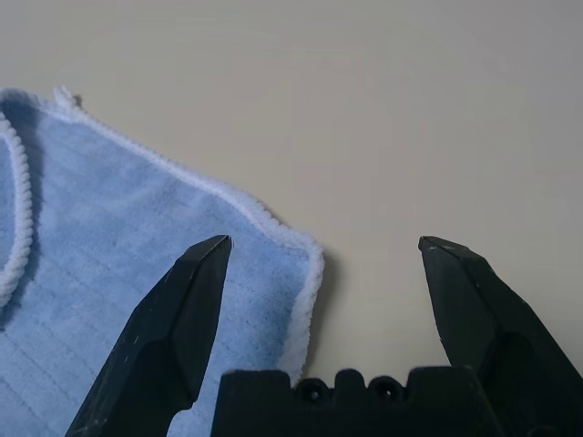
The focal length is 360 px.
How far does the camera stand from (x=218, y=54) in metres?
0.29

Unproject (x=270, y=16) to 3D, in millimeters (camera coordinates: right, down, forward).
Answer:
(-15, -179, 316)

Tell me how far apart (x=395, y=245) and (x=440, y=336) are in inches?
2.78

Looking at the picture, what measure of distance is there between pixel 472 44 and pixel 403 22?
0.06m

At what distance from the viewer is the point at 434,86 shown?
0.24m

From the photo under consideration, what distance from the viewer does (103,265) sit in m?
0.18

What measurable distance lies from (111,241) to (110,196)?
0.104ft

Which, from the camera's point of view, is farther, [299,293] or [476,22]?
[476,22]

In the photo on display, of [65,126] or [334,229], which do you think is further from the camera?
[65,126]

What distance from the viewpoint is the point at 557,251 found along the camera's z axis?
0.16 meters

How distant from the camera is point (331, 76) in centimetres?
25.5

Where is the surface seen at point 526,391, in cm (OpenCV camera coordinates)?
(5.0, 3.6, 7.5)

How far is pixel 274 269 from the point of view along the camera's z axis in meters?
0.17

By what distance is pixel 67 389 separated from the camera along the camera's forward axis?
0.489 ft

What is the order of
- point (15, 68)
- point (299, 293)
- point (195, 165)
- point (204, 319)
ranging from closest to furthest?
point (204, 319) → point (299, 293) → point (195, 165) → point (15, 68)

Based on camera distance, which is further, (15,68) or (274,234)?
(15,68)

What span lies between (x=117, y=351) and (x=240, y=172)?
146mm

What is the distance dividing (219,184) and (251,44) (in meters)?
0.15

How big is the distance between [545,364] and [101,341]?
6.31 inches

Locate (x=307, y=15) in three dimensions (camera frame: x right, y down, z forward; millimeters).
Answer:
(17, -177, 309)

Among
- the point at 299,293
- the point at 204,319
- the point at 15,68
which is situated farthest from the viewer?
the point at 15,68

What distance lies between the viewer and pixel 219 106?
9.88 inches

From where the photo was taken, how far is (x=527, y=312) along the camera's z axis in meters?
0.08
